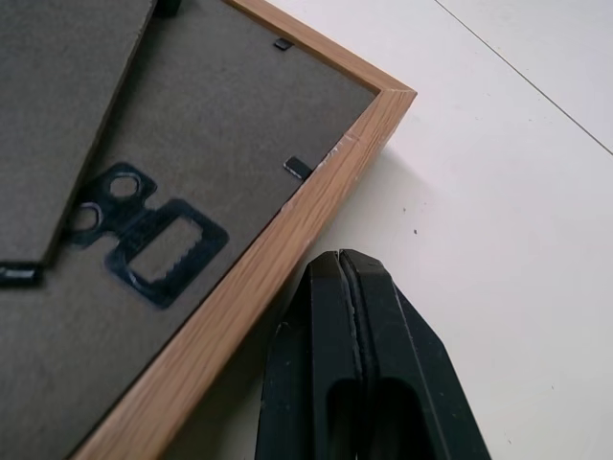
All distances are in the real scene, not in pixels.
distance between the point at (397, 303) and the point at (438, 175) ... 7.9 cm
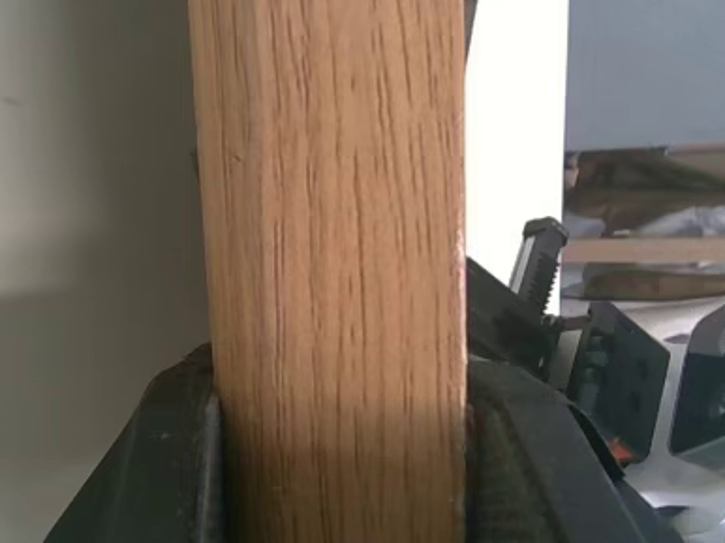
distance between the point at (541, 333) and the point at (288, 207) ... 15.8 cm
